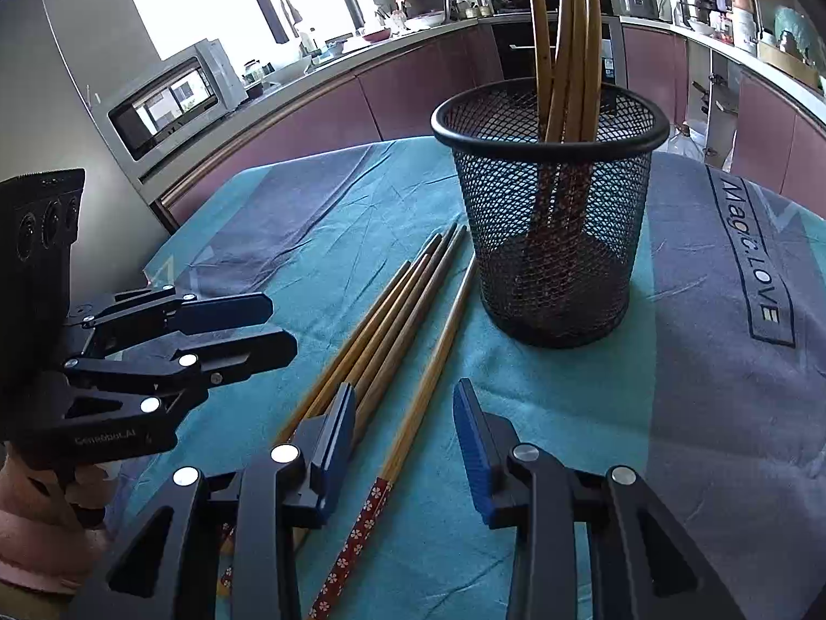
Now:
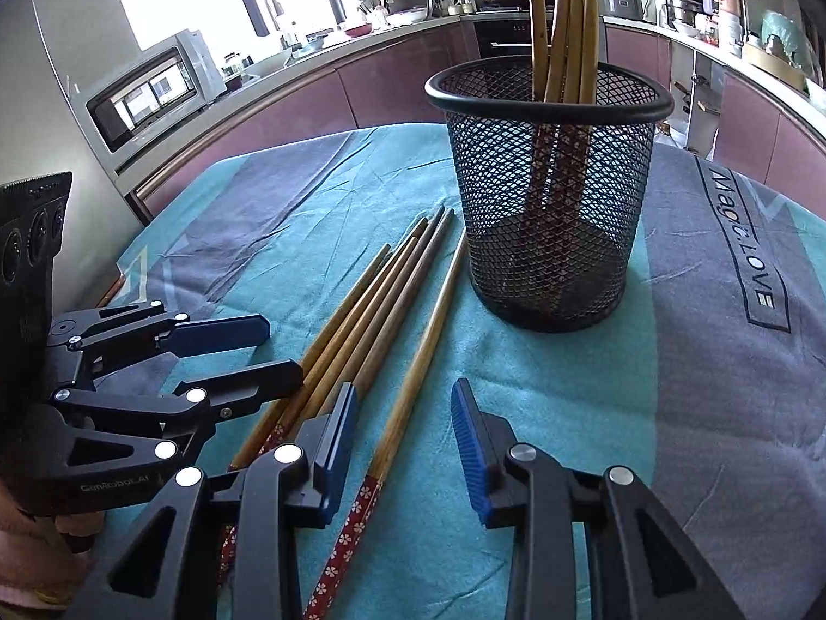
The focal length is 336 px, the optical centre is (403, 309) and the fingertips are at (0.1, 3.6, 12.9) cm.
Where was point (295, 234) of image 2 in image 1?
[317, 248]
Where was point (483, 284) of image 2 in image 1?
[491, 302]
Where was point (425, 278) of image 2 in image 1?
[436, 294]
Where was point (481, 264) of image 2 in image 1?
[489, 284]
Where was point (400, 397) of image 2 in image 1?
[411, 407]
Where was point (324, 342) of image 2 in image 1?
[343, 354]
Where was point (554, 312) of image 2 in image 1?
[557, 329]
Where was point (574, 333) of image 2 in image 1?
[577, 349]
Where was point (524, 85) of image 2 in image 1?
[529, 109]
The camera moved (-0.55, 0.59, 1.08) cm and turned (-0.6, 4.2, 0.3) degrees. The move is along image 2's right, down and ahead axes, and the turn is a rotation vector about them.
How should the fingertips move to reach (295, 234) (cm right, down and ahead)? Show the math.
Same point in image 1: (317, 248)
Lens distortion: too large to triangulate
Estimated depth ≈ 23.9 cm
Right of the camera ≈ -8.1 cm
Down from the camera ≈ -5.7 cm
Offset = (right, down, depth) - fingertips = (-8.1, -5.7, 23.9) - (0.1, 3.6, 12.9) = (-8.2, -9.3, 11.0) cm
Between the fingers? no
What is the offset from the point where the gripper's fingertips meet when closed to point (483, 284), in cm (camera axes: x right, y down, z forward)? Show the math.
Same point in image 1: (491, 302)
Lens distortion: small
With the camera's turn undone = (491, 302) rotated by (0.6, -4.2, -0.3) degrees = (465, 298)
Shift in x = 465 - 483 = -18 px
Pixels from centre = 465 - 403 = 62 px
Depth = (focal length × move right - pixels from centre × move ahead) / shift = (336 × (-0.55) - 62 × 1.08) / (-18) = (-184.8 - 66.96) / (-18) = -251.76 / (-18) = 14.0 cm
Right of the camera = (x - centre x) × depth / focal length = (483 - 403) × 14.0 / 336 = 3.3 cm
Down from the camera = (y - centre y) × depth / focal length = (284 - 309) × 14.0 / 336 = -1.0 cm
Offset = (right, down, depth) - fingertips = (3.3, -1.0, 14.0) - (0.1, 3.6, 12.9) = (3.2, -4.6, 1.1) cm
Between the fingers? no
